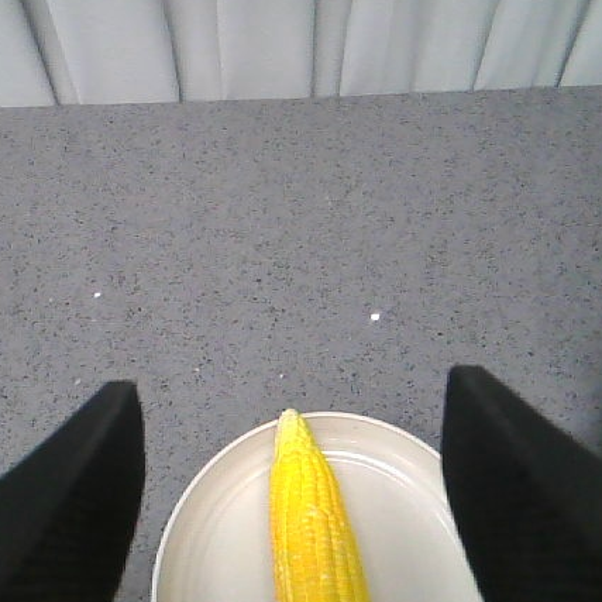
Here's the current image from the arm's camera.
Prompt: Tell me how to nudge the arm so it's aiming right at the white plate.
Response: left 41 mm and down 247 mm

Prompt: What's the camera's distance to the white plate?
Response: roughly 407 mm

